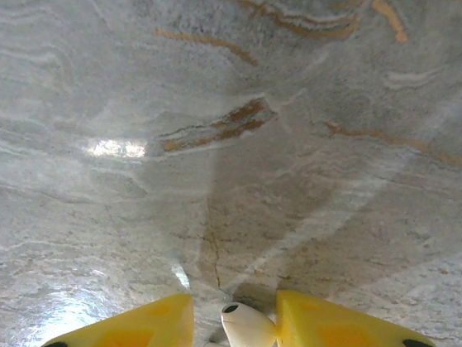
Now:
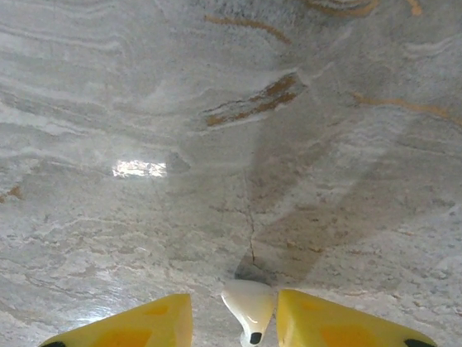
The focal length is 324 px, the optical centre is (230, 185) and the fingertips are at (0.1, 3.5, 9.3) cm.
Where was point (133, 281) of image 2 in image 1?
[91, 302]
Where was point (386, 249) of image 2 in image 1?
[357, 277]
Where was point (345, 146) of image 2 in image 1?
[317, 177]
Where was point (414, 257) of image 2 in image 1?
[385, 285]
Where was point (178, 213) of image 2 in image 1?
[136, 238]
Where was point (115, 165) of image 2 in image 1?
[62, 188]
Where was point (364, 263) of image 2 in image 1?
[334, 290]
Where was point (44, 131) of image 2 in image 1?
out of view
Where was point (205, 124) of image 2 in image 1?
[161, 149]
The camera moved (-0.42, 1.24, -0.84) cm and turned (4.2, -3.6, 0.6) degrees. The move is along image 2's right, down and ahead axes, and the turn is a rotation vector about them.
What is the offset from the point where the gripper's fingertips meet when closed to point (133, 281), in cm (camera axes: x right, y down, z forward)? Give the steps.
Same point in image 1: (91, 302)
Lens distortion: small
With the camera's turn undone = (91, 302) rotated by (-4.2, 3.6, -0.6) degrees = (112, 328)
Shift in y = 328 - 281 = 47 px
Pixels from centre = 328 - 185 = 143 px
Depth = (focal length * move down - pixels from centre * move ahead) / shift = (324 * 1.24 - 143 * (-0.84)) / 47 = (401.76 - (-120.12)) / 47 = 521.88 / 47 = 11.1 cm
Right of the camera = (x - centre x) * depth / focal length = (133 - 230) * 11.1 / 324 = -3.3 cm
Down from the camera = (y - centre y) * depth / focal length = (281 - 185) * 11.1 / 324 = 3.3 cm
From the fingertips = (right, down, depth) - fingertips = (-3.3, 3.3, 11.1) - (0.1, 3.5, 9.3) = (-3.4, -0.2, 1.8) cm
Would closing now pinch that exact spot? no
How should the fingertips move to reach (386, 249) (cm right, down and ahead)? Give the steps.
Same point in image 1: (357, 277)
Lens distortion: small
With the camera's turn undone = (357, 277) rotated by (-4.2, 3.6, -0.6) degrees = (386, 305)
Shift in y = 305 - 249 = 56 px
Pixels from centre = 305 - 185 = 120 px
Depth = (focal length * move down - pixels from centre * move ahead) / shift = (324 * 1.24 - 120 * (-0.84)) / 56 = (401.76 - (-100.8)) / 56 = 502.56 / 56 = 9.0 cm
Right of the camera = (x - centre x) * depth / focal length = (386 - 230) * 9.0 / 324 = 4.3 cm
Down from the camera = (y - centre y) * depth / focal length = (249 - 185) * 9.0 / 324 = 1.8 cm
From the fingertips = (right, down, depth) - fingertips = (4.3, 1.8, 9.0) - (0.1, 3.5, 9.3) = (4.2, -1.7, -0.3) cm
Would closing now pinch that exact spot? maybe
